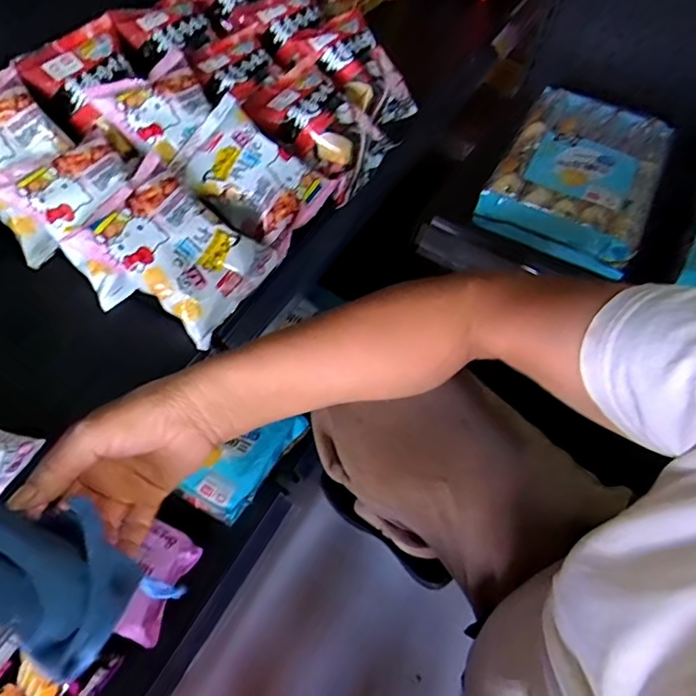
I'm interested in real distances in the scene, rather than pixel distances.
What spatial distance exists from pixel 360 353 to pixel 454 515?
194 millimetres

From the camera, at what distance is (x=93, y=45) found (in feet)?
2.020

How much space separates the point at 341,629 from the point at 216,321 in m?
0.521

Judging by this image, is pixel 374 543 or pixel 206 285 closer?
pixel 206 285

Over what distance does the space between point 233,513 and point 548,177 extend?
0.604 m

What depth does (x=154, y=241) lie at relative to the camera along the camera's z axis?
0.498 m

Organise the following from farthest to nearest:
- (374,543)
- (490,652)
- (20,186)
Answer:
(374,543)
(20,186)
(490,652)

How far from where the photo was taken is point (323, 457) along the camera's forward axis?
49.8 cm

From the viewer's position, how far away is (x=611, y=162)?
2.049 ft

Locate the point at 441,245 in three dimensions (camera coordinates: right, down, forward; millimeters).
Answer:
(118, -130, 650)

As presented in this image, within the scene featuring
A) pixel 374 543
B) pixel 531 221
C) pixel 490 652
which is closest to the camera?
pixel 490 652

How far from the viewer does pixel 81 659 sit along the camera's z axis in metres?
0.295

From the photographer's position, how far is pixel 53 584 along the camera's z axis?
28.6 cm

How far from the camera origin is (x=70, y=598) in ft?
0.945

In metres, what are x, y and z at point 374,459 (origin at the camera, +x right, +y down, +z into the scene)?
(0.023, 0.099, 0.453)

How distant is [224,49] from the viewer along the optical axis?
67.4 cm

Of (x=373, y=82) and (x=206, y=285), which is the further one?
(x=373, y=82)

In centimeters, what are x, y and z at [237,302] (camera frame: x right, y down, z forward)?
(-11.6, -4.8, 53.4)

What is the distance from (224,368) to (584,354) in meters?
0.230

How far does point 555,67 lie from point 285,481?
832 millimetres

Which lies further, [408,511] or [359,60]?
[359,60]

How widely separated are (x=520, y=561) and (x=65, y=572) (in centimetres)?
37.9

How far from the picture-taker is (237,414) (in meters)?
0.360
